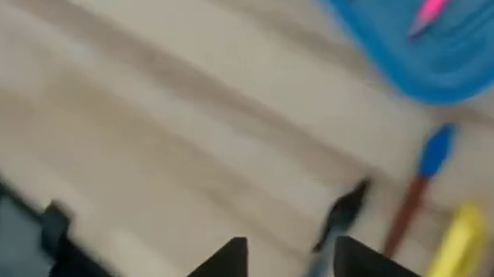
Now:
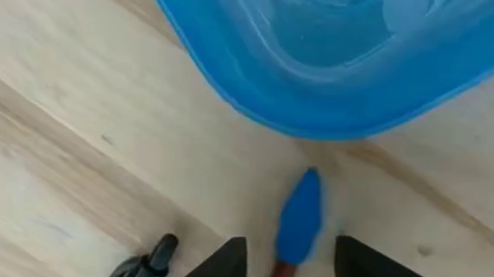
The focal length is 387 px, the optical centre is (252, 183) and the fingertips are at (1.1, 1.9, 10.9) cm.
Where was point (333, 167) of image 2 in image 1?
[453, 123]
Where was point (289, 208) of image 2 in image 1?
[427, 148]
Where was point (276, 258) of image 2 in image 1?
[417, 176]
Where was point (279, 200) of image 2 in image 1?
[419, 143]
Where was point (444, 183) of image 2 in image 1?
out of view
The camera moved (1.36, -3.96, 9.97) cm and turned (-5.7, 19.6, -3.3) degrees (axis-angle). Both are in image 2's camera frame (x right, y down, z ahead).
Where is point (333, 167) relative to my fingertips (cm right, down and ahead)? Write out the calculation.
Match in image 1: (453, 123)
Lens distortion: small
With the camera's turn undone = (453, 123) rotated by (5.7, -19.6, 3.3) degrees = (311, 98)
Shift in y = 98 − 167 = -69 px
Pixels from centre = 98 − 183 = -85 px
Depth = (focal length × move down − pixels from centre × move ahead) ÷ shift = (387 × (-3.96) − (-85) × 9.97) ÷ (-69) = (-1532.52 − (-847.45)) ÷ (-69) = -685.07 ÷ (-69) = 9.9 cm
Right of the camera = (x − centre x) × depth ÷ focal length = (333 − 252) × 9.9 ÷ 387 = 2.1 cm
Down from the camera = (y − centre y) × depth ÷ focal length = (167 − 183) × 9.9 ÷ 387 = -0.4 cm
Offset = (right, down, depth) − fingertips = (2.1, -0.4, 9.9) − (1.1, 1.9, 10.9) = (1.0, -2.3, -1.0) cm
Between the fingers? no
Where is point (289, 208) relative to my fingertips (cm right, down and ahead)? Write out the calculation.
Match in image 1: (427, 148)
Lens distortion: small
With the camera's turn undone = (427, 148) rotated by (5.7, -19.6, 3.3) degrees = (288, 119)
Shift in y = 119 − 208 = -89 px
Pixels from centre = 119 − 183 = -64 px
Depth = (focal length × move down − pixels from centre × move ahead) ÷ shift = (387 × (-3.96) − (-64) × 9.97) ÷ (-89) = (-1532.52 − (-638.08)) ÷ (-89) = -894.44 ÷ (-89) = 10.0 cm
Right of the camera = (x − centre x) × depth ÷ focal length = (289 − 252) × 10.0 ÷ 387 = 1.0 cm
Down from the camera = (y − centre y) × depth ÷ focal length = (208 − 183) × 10.0 ÷ 387 = 0.6 cm
Offset = (right, down, depth) − fingertips = (1.0, 0.6, 10.0) − (1.1, 1.9, 10.9) = (-0.1, -1.3, -0.9) cm
Between the fingers? maybe
